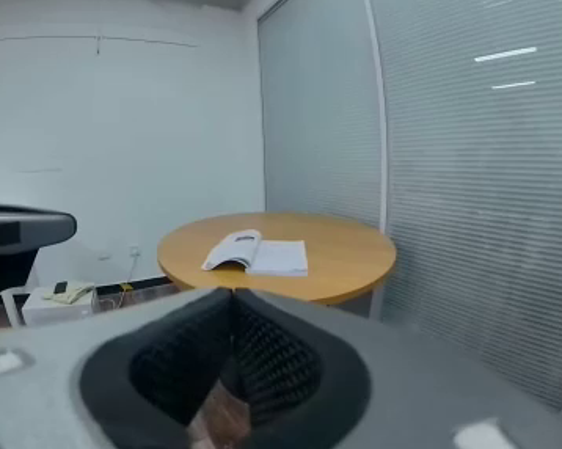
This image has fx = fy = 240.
(1) What is the depth value of the open book at (261, 255)?
a. 170 centimeters
b. 85 centimeters
Solution: b
(2) Taking the round wooden table at (344, 240) as the reference, how far behind it is the surface at (101, 288) in depth?
a. 31 centimeters
b. 66 centimeters
Solution: b
(3) Is the surface at (110, 38) less than 70 centimeters out from the lens?
a. Yes
b. No
Solution: b
